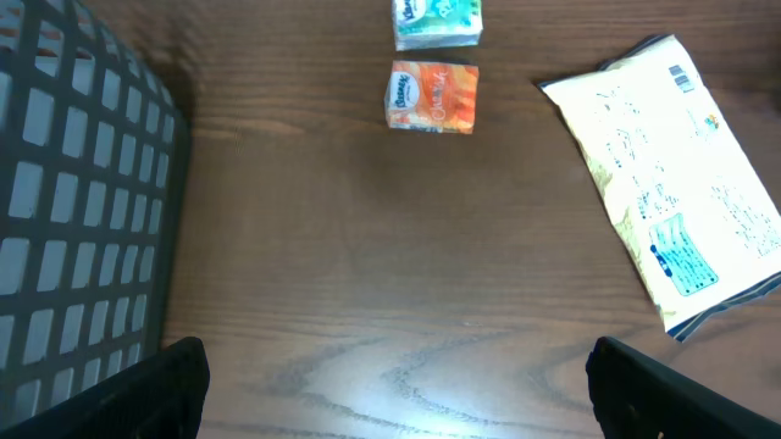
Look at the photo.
Q1. In the wrist image, what vertical offset does the orange pack at <432, 87> have from the end effector's pointing axis?
A1. 27 millimeters up in the tool frame.

Q2. What's the left-right and up-down distance between where the gripper is pointing and the small teal-green packet at <435, 23>?
A2. That's 35 millimeters to the right and 75 millimeters up.

Q3. Would moving the gripper 400 millimeters in its pointing direction leave it still before the orange pack at <432, 87>?
A3. no

Q4. How far should the end effector advance along its axis to be level with the small teal-green packet at <435, 23>?
A4. 301 millimeters in the pointing direction.

Q5. State the lateral offset of the orange pack at <432, 87> with respect to the gripper tips.
A5. Best guess: 32 millimeters to the right.

